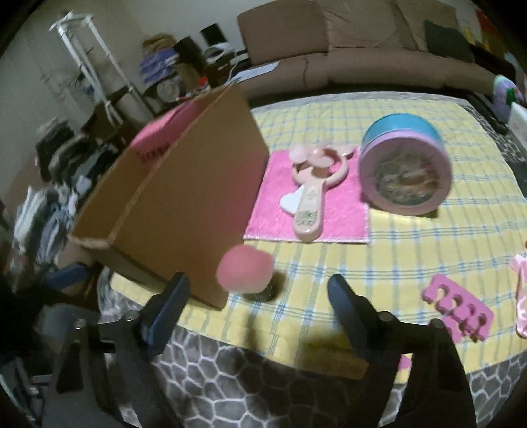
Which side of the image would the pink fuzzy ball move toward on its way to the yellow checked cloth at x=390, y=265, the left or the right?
Right

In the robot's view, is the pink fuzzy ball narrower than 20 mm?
No

